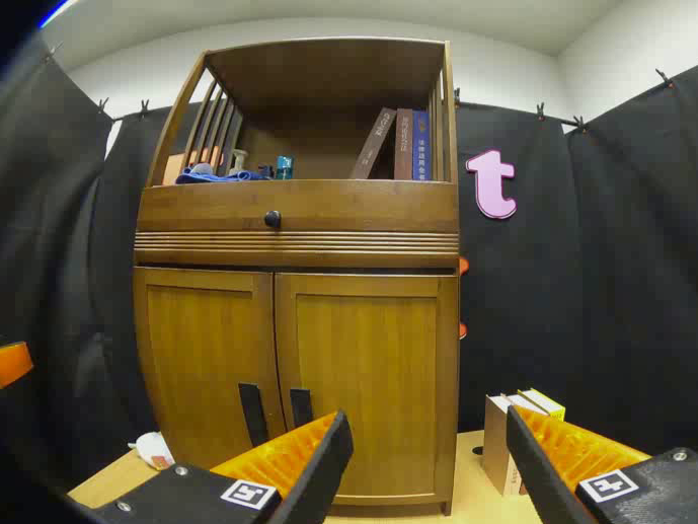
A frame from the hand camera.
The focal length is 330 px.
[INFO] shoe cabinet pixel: (299, 333)
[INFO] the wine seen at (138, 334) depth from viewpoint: Not found
